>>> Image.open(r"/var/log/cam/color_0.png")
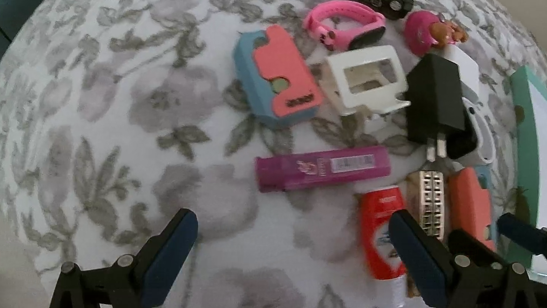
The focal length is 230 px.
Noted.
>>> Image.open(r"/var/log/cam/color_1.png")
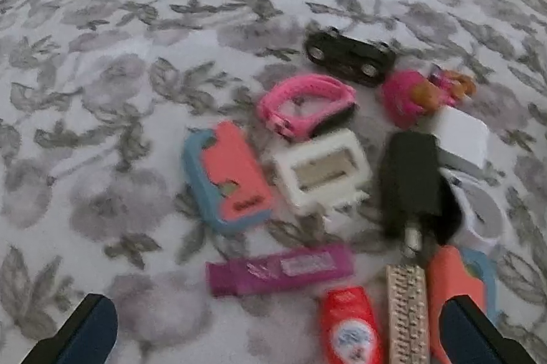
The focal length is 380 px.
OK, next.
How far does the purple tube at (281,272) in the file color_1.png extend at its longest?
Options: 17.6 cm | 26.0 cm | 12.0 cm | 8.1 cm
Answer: 8.1 cm
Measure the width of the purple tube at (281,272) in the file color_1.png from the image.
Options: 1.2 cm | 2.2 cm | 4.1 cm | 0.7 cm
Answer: 2.2 cm
